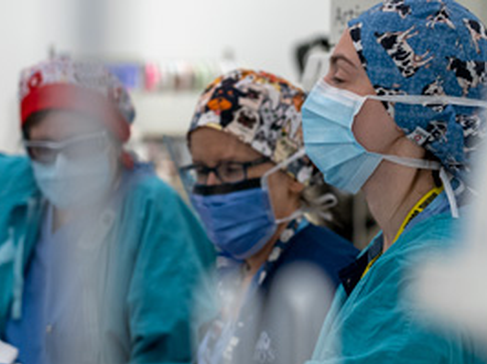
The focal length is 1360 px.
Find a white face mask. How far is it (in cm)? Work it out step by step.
Pixel: (75, 180)
Endpoints: (37, 183), (114, 176)
Size in the image = √((114 - 37)² + (183 - 176)²) = 77 px
Real size ≈ 12.5 cm
Distance from the camera = focal length · real size / size in the image = 1360 · 12.5 / 77 = 220.8 cm
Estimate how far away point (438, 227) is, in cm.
151.7
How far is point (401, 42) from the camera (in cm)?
154.8
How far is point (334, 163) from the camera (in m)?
1.61
